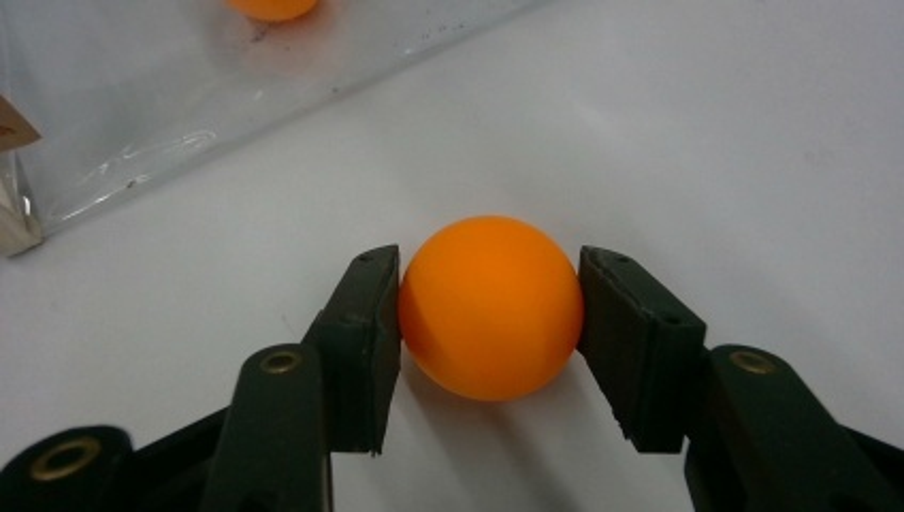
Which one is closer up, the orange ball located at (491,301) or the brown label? the orange ball
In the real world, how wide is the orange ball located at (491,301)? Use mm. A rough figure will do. 34 millimetres
